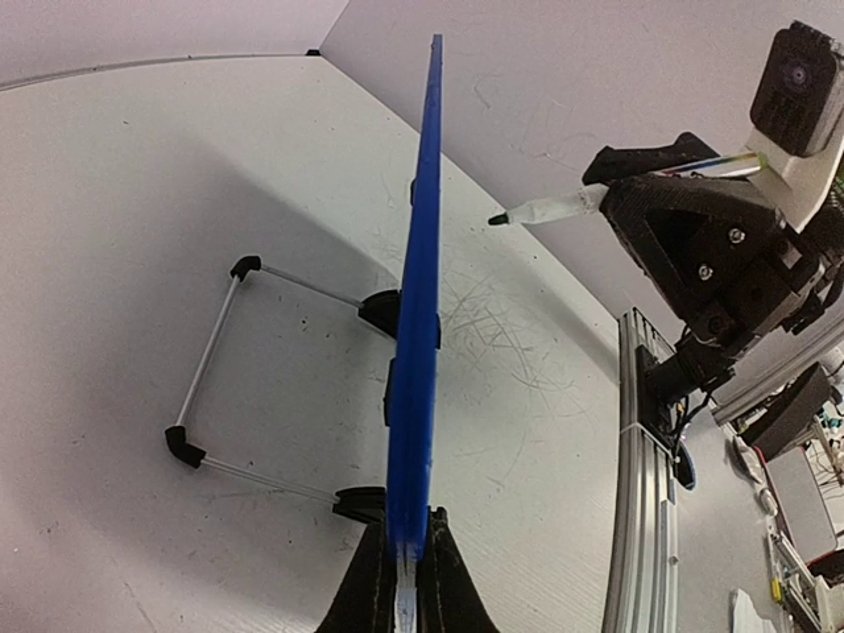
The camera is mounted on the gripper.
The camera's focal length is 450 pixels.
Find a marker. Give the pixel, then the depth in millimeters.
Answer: [554, 207], 147 mm
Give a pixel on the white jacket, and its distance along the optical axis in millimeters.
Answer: Not in view
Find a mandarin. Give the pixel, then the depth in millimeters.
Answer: No mandarin visible
